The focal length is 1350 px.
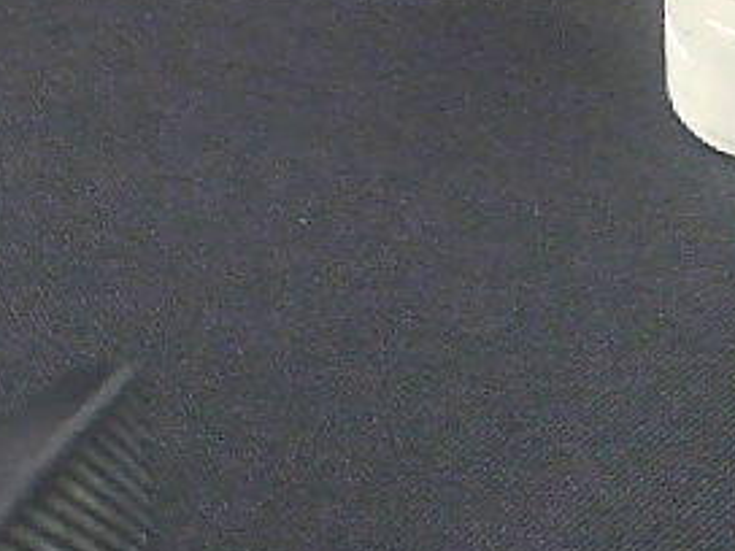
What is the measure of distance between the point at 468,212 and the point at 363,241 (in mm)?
32

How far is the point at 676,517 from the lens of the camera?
0.334m

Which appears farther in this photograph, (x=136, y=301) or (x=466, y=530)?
(x=136, y=301)

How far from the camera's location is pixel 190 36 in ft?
1.460

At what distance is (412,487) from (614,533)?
0.051 meters

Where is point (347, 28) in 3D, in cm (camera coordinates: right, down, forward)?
(-0.7, -8.1, 44.0)

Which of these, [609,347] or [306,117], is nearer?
[609,347]

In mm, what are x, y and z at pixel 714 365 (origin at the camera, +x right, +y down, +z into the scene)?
(91, 24, 355)

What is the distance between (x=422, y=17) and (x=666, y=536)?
19.0 centimetres

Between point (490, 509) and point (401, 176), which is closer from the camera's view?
point (490, 509)

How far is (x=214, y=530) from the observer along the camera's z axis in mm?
348

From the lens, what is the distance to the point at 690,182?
389mm

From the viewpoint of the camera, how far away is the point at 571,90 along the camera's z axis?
1.359 feet

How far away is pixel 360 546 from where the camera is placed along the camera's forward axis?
34.1 cm

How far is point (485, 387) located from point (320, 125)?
10.5 centimetres

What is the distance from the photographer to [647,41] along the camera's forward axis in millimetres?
422

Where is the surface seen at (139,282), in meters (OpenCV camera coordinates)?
(-0.064, 0.001, 0.392)

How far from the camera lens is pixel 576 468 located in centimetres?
34.5

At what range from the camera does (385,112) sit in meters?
0.418

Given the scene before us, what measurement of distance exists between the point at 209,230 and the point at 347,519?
0.328 feet

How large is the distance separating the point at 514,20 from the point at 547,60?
0.071ft
